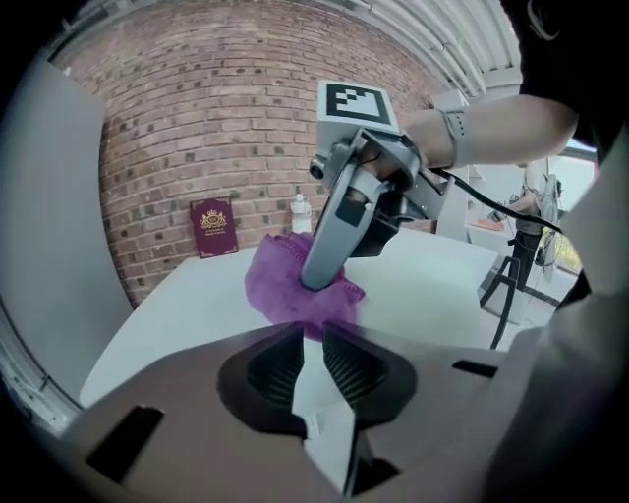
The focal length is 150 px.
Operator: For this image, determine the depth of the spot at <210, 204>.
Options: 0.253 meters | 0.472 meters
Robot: 0.472 meters
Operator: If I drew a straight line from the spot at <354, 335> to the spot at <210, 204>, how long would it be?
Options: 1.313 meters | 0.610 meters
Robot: 0.610 meters
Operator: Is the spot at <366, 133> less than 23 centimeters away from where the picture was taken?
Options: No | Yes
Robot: Yes
